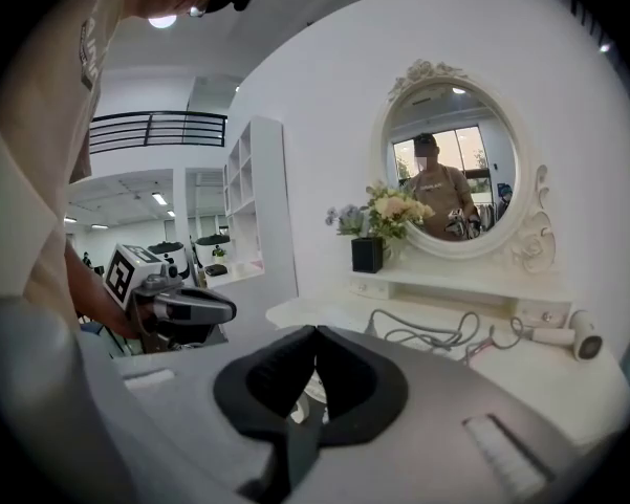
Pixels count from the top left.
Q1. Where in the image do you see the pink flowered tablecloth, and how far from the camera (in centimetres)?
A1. I can't see the pink flowered tablecloth here.

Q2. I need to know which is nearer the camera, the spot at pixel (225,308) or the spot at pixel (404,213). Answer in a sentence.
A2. I'd say the spot at pixel (225,308).

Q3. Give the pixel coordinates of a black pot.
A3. (367,256)

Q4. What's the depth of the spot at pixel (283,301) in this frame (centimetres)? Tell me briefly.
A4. Maybe 121.6 centimetres.

